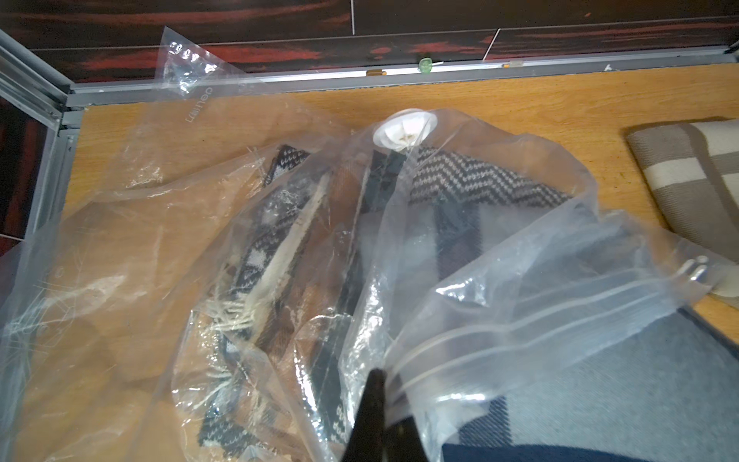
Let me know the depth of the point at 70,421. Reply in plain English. Looks like 271 mm.
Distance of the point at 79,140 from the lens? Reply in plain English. Looks like 367 mm.
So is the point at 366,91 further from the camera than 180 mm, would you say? Yes.
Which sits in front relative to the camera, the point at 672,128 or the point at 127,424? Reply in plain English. Looks like the point at 127,424.
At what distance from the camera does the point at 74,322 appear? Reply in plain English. It's about 298 mm away.
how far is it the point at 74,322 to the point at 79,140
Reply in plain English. They're about 242 mm apart.
